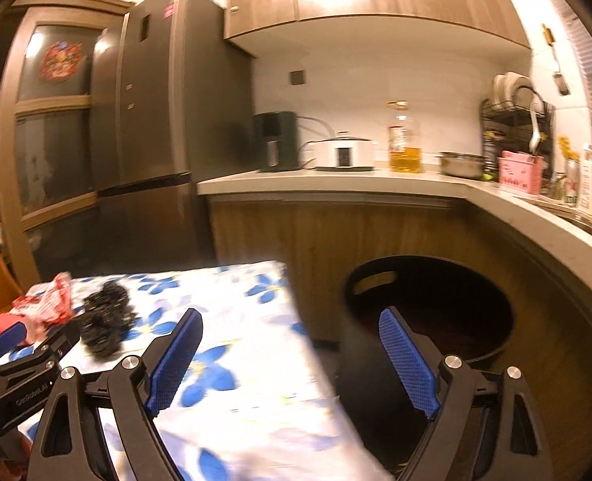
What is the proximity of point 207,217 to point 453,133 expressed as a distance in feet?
4.279

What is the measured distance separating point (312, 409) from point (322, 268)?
27.30 inches

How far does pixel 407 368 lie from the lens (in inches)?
3.08

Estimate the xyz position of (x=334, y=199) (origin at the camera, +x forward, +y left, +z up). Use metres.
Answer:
(0.796, -0.128, 0.136)

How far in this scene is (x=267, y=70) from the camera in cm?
118.9

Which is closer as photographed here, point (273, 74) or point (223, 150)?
point (223, 150)

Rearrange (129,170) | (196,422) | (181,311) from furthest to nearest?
(129,170), (181,311), (196,422)

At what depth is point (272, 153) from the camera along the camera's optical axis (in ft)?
3.497

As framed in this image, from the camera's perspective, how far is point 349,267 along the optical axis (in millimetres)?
857

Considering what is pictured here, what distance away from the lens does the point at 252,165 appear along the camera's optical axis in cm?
132.5

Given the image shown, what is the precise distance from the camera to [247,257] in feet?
3.190

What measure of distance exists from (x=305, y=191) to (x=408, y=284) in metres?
0.538

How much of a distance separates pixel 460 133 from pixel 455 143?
0.235 ft

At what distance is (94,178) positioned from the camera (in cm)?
96.7

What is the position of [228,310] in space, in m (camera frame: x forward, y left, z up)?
(0.377, 0.110, -0.113)

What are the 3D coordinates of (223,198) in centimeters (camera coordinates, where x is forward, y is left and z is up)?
(91.5, 28.1, 16.3)

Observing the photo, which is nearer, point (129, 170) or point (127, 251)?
point (129, 170)

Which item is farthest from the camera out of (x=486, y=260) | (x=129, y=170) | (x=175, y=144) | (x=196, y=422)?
(x=129, y=170)

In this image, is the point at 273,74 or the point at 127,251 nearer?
the point at 127,251

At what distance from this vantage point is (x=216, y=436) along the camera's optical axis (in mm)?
161

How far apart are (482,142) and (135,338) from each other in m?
1.586

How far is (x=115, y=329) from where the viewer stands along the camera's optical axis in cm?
24.1

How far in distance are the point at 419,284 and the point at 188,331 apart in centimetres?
35.3
